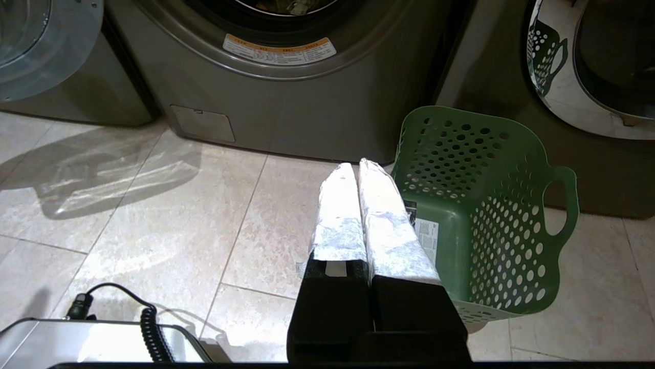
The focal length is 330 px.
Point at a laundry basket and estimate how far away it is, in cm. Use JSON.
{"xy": [486, 205], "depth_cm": 80.0}
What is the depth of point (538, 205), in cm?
60.5
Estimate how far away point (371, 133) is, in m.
0.846
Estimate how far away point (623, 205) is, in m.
0.861
